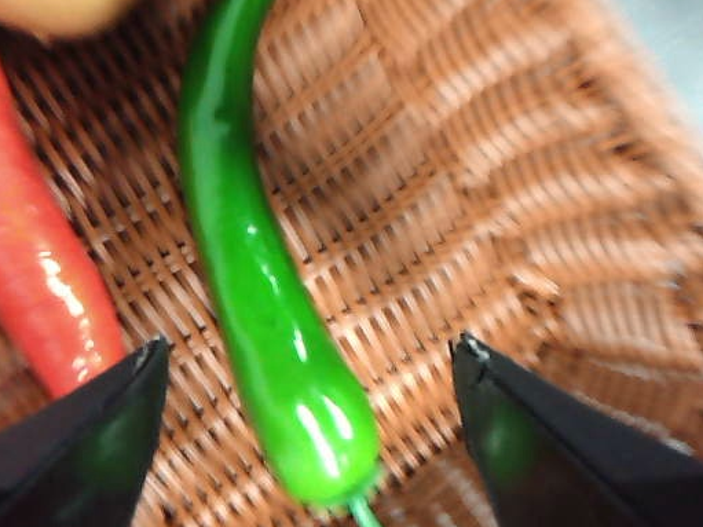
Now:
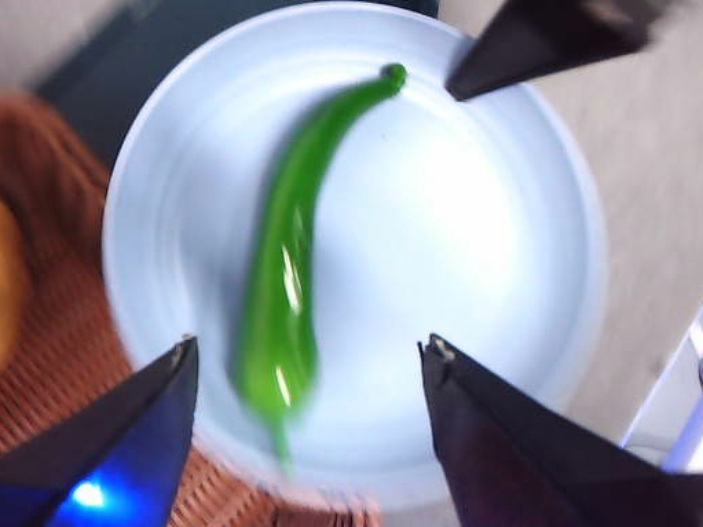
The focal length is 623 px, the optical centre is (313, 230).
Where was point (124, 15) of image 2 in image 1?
out of view
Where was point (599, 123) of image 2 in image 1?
out of view
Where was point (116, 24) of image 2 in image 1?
out of view
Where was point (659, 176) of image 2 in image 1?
out of view
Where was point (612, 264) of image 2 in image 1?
out of view
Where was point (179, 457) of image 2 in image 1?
on the gripper
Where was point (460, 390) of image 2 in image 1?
on the gripper
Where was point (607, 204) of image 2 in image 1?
out of view
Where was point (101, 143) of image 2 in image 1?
out of view
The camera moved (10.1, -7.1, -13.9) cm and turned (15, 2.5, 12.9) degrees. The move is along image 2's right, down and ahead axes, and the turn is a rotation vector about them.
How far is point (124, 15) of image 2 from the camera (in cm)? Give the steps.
In image 1: out of view, so can't triangulate
Depth ≈ 40.1 cm
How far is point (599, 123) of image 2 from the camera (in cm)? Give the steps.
In image 1: out of view, so can't triangulate
Depth ≈ 41.6 cm
